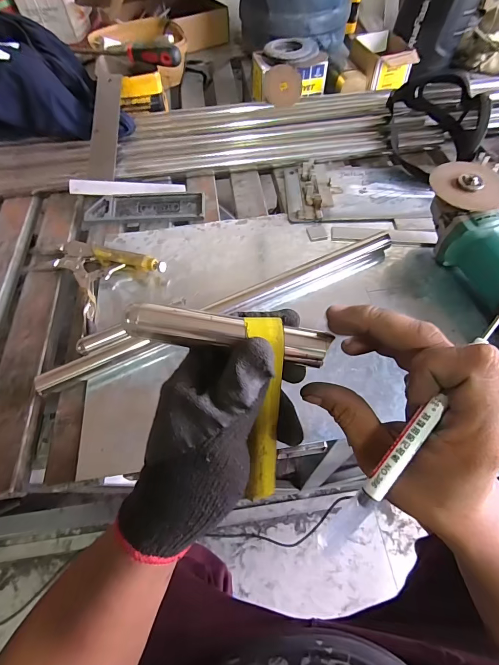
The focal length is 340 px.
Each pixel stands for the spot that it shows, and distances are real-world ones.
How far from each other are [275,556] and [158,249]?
37.83 inches

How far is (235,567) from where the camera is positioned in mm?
993

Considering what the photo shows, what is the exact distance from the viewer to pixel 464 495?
18.9 cm

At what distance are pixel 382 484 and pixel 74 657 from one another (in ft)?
0.778

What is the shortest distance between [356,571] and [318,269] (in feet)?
3.170

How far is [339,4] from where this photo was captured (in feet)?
2.422

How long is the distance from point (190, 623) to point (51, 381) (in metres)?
0.400

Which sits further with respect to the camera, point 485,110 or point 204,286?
point 485,110

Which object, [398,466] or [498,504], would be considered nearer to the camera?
[398,466]

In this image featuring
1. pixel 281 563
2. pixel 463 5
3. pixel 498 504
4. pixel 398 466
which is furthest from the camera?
pixel 281 563

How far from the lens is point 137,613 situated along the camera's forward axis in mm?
239

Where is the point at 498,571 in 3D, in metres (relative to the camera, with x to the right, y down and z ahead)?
(0.162, 0.155, 0.219)

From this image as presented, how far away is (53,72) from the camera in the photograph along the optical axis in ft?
1.902

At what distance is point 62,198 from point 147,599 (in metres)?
0.560

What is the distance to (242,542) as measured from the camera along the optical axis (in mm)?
1027

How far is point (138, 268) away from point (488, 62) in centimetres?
84.2

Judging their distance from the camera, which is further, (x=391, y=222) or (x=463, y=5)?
(x=463, y=5)

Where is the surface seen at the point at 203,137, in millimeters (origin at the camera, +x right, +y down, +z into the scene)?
(-86, -365, 633)

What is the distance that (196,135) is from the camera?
25.01 inches

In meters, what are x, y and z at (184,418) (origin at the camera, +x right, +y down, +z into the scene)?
(-0.038, 0.050, 0.197)

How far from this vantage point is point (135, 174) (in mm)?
563

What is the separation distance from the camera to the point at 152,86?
0.608 m

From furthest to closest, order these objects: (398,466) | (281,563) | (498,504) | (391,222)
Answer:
(281,563) → (391,222) → (498,504) → (398,466)
